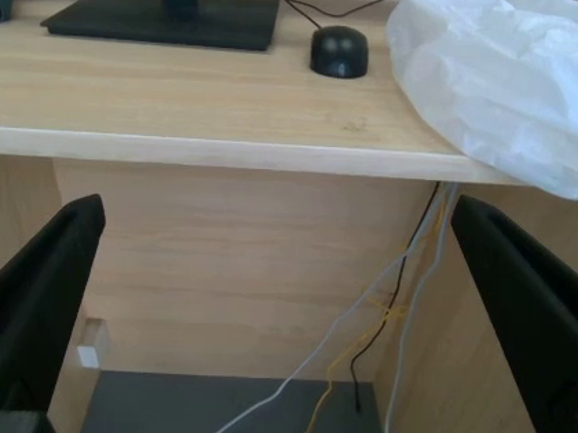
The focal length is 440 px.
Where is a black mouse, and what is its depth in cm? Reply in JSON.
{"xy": [339, 47], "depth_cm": 38.7}
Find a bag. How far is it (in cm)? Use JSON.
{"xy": [544, 87], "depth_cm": 23.6}
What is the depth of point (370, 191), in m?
0.814
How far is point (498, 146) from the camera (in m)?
0.261
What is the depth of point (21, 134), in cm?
29.6
